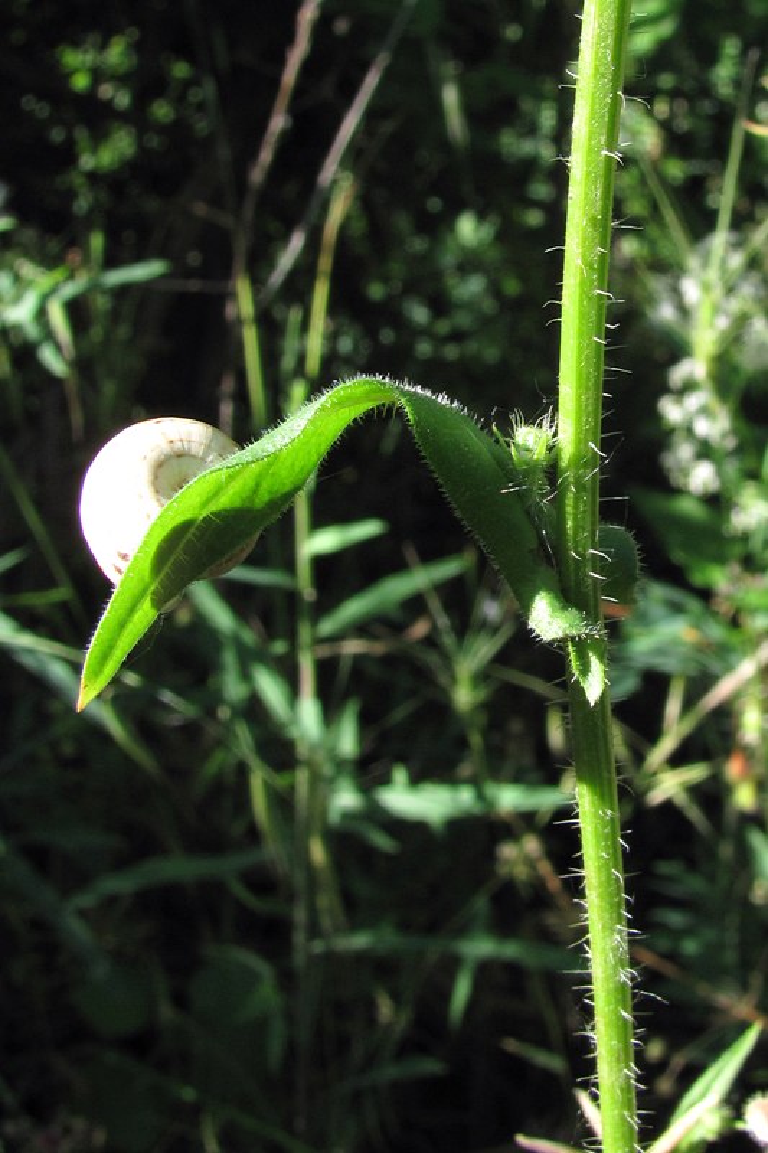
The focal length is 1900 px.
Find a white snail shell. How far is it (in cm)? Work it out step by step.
Pixel: (146, 486)
Endpoints: (90, 548), (202, 423)
Size in the image = √((202 − 90)² + (548 − 423)²) = 168 px
Real size ≈ 1.3 cm
Distance = focal length × real size / size in the image = 1900 × 1.3 / 168 = 14.7 cm
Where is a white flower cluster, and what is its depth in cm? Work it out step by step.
Pixel: (695, 430)
Endpoints: (688, 358), (702, 495)
Size in the image = √((702 − 688)² + (495 − 358)²) = 138 px
Real size ≈ 2.2 cm
Distance = focal length × real size / size in the image = 1900 × 2.2 / 138 = 30.3 cm
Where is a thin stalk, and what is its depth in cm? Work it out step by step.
Pixel: (311, 761)
Endpoints: (304, 1129), (347, 177)
Size in the image = √((347 − 304)² + (1129 − 177)²) = 953 px
Real size ≈ 13.9 cm
Distance = focal length × real size / size in the image = 1900 × 13.9 / 953 = 27.7 cm
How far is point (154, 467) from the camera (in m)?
0.145
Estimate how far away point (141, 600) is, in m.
0.140
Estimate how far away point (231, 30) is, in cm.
33.3
